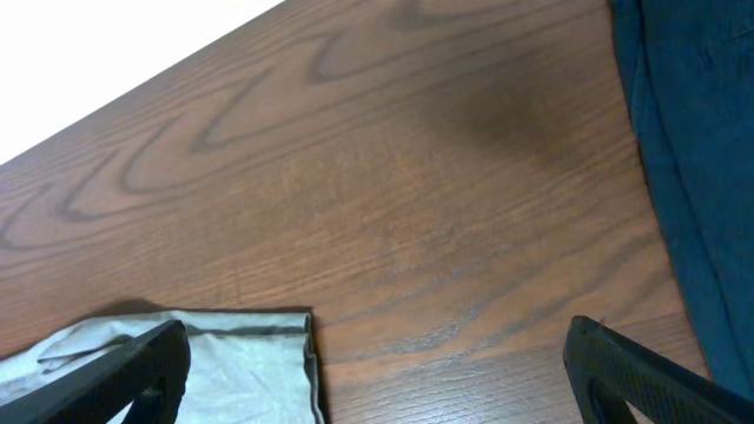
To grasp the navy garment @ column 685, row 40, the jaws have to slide right.
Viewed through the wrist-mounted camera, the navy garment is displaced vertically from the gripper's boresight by 70 millimeters up.
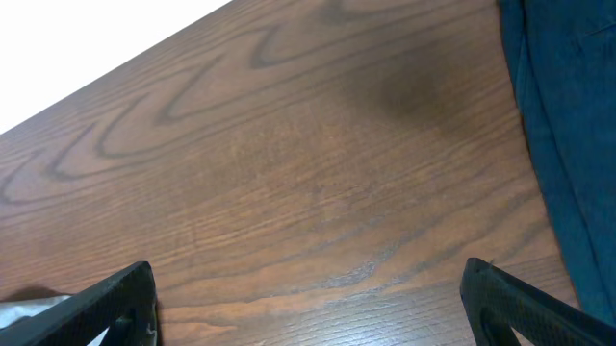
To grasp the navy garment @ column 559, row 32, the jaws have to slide right.
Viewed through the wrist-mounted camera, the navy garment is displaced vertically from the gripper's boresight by 70 millimeters up.
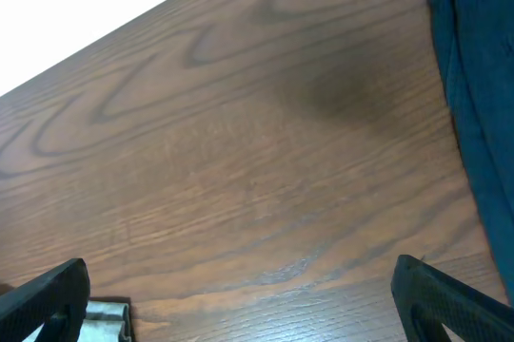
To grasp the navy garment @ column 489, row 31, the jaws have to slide right.
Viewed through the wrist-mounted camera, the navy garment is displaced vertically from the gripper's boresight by 70 millimeters up.
